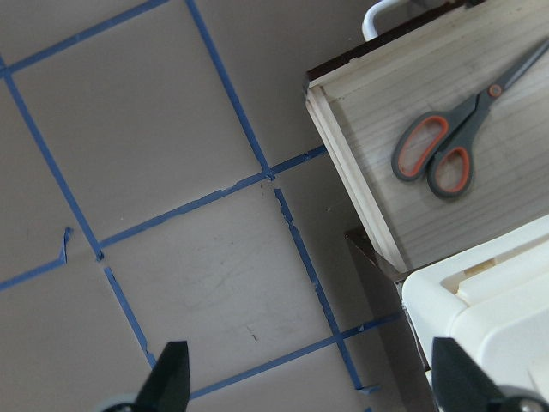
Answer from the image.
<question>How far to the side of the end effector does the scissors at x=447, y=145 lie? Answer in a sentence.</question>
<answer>Centering the tool tip on the scissors at x=447, y=145 calls for a sideways translation of 15.4 centimeters to the right.</answer>
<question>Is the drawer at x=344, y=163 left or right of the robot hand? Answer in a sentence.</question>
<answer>Compared with the jaws, the drawer at x=344, y=163 is off to the right.</answer>
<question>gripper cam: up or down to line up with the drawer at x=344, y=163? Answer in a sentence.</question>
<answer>For the fingers to point right at the drawer at x=344, y=163, the wrist-cam view says move up.</answer>
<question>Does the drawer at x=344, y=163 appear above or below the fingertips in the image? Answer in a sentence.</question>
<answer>The drawer at x=344, y=163 appears above the fingertips in the image.</answer>
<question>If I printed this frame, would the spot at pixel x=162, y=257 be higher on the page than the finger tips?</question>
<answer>Yes.</answer>
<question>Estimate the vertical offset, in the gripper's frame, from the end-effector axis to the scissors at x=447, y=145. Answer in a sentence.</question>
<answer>The vertical component of the scissors at x=447, y=145's offset from the gripper axis, in the wrist image, is 9.2 centimeters up.</answer>
